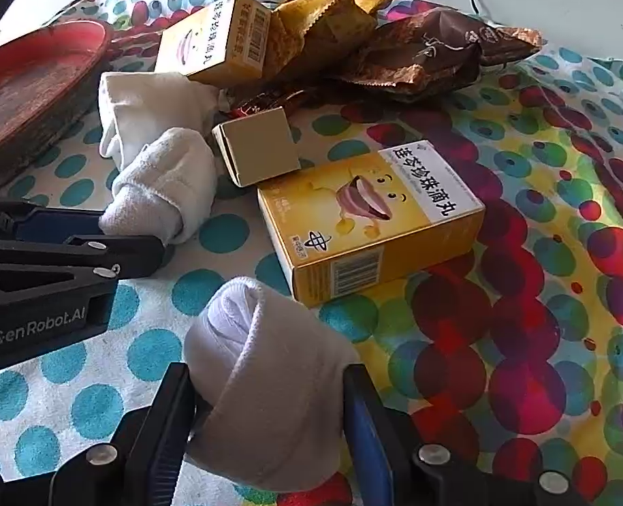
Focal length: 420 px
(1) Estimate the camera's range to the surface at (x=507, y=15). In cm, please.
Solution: It's about 33.8 cm away.
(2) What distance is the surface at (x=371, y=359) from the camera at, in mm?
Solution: Close to 159 mm.
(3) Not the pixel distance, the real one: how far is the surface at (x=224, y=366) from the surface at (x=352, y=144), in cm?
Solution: Somewhere around 16.8 cm.
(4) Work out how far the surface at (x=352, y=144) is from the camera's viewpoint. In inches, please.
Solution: Close to 9.3 in.
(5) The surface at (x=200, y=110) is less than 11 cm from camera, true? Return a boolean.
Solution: false
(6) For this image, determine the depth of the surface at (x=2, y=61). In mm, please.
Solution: The depth is 386 mm.
